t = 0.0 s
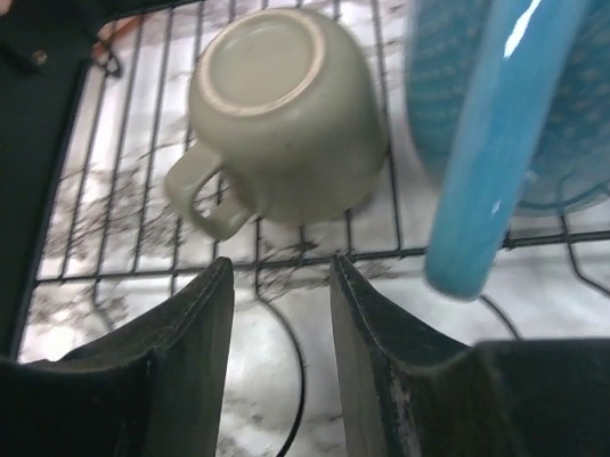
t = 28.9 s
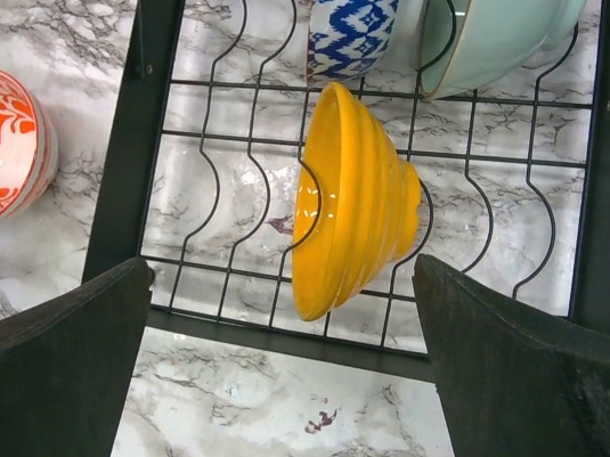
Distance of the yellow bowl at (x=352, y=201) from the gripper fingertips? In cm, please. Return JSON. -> {"estimate_cm": 5.0}
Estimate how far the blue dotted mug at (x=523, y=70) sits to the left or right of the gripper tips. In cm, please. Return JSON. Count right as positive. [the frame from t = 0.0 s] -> {"right_cm": 4.2}
